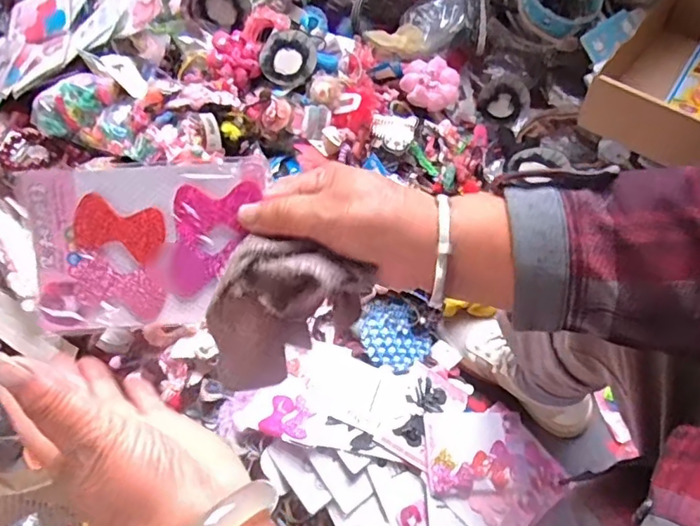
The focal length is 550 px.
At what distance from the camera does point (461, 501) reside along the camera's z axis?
69.6 cm

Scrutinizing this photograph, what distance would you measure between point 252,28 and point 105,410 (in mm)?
818

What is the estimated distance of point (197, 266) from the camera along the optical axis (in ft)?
1.093

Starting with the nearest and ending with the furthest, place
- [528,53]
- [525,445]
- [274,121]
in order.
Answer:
1. [525,445]
2. [274,121]
3. [528,53]

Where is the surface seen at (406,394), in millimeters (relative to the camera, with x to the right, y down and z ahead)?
(76, 176, 738)

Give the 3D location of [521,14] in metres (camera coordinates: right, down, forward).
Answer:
(0.296, -0.428, 0.946)

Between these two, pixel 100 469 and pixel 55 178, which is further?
pixel 55 178

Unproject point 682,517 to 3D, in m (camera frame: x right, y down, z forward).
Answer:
(0.142, 0.109, 0.235)

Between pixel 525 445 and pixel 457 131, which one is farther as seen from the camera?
pixel 457 131

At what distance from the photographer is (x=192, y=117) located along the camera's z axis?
847mm

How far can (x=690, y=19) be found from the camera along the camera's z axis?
0.883 m

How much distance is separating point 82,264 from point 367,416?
0.468 metres

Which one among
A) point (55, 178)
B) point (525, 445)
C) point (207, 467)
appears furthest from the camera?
point (525, 445)

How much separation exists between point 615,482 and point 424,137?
66.8 centimetres

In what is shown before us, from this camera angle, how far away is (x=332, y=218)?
12.05 inches

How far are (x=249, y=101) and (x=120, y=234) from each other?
0.638 m

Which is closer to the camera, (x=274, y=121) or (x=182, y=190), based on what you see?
(x=182, y=190)

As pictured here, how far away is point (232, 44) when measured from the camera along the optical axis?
2.934ft

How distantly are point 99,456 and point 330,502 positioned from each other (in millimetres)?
509

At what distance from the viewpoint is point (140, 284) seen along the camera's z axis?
13.13 inches

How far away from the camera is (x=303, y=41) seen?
36.00 inches

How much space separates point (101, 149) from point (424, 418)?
61.7cm

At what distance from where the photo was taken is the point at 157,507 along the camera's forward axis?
234mm
